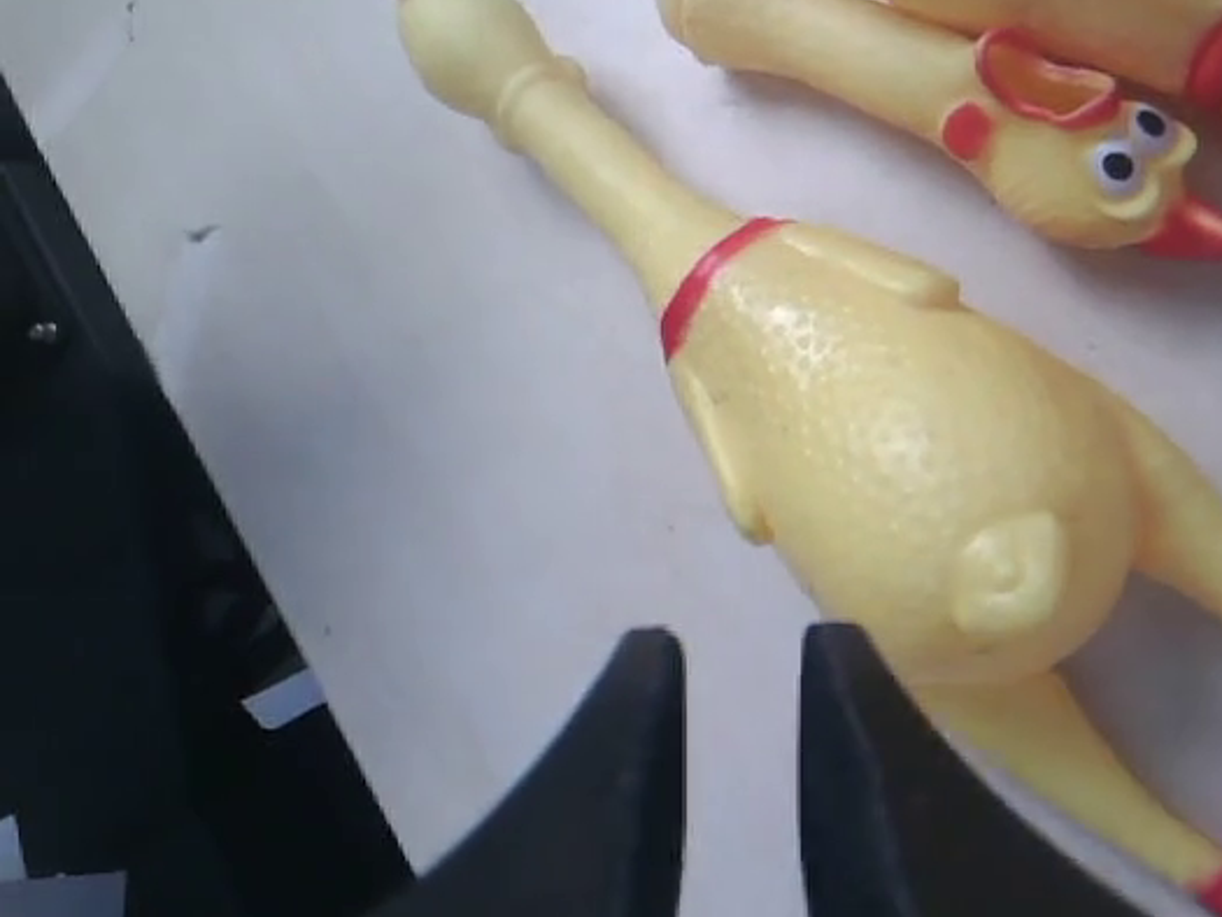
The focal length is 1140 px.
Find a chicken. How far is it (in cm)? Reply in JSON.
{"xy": [955, 487], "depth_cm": 23.5}
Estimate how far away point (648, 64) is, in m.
0.361
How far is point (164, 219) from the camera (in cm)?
44.4
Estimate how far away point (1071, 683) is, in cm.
28.9
